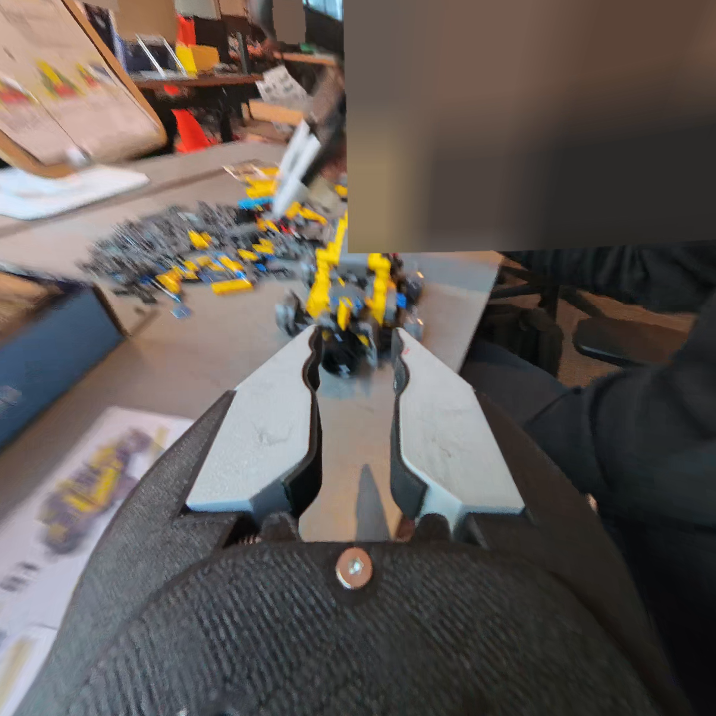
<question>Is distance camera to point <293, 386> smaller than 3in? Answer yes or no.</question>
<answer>No.</answer>
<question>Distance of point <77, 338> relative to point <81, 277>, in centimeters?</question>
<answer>16.2cm.</answer>
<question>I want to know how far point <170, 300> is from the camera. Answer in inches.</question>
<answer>12.4in.</answer>
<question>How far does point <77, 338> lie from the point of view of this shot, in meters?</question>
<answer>0.225m.</answer>
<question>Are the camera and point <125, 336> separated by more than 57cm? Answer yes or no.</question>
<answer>No.</answer>
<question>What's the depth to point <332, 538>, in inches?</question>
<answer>6.7in.</answer>
